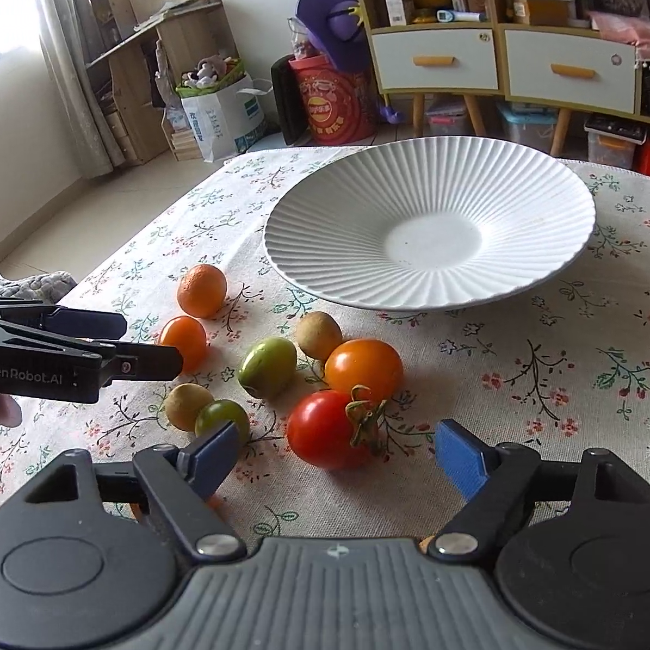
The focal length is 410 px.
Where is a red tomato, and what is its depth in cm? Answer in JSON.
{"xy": [319, 430], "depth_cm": 15.4}
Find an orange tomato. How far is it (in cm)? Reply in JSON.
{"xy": [361, 361], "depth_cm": 18.0}
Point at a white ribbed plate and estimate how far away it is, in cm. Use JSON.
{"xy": [428, 222], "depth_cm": 27.6}
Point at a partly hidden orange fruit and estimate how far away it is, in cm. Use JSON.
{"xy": [202, 290], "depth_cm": 25.5}
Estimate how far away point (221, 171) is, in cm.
48.0
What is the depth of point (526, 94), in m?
0.864
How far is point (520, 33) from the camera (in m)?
0.740
